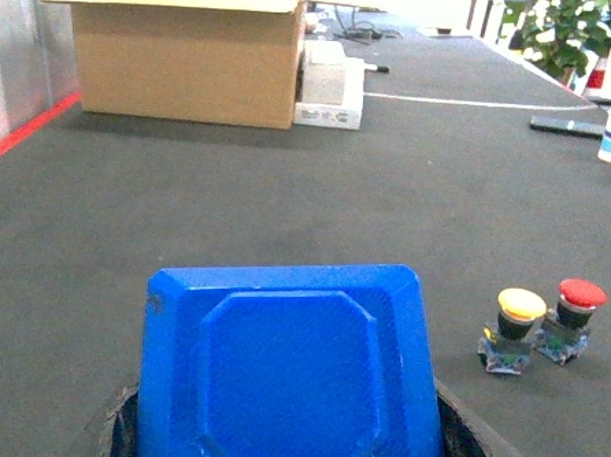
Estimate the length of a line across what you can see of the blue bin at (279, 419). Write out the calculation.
Actual span ≈ 4.3 cm
Edges: (139, 419), (439, 419)
Span in the image = 439 - 139 = 300 px
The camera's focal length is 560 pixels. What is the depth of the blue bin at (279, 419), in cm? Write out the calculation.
Depth = focal length · actual span / span in the image = 560 · 4.3 / 300 = 8.0 cm
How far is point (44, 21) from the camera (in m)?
1.206
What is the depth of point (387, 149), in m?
1.085
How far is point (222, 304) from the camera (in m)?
0.084
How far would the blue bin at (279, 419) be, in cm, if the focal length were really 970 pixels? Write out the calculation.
Depth = focal length · actual span / span in the image = 970 · 4.3 / 300 = 13.9 cm
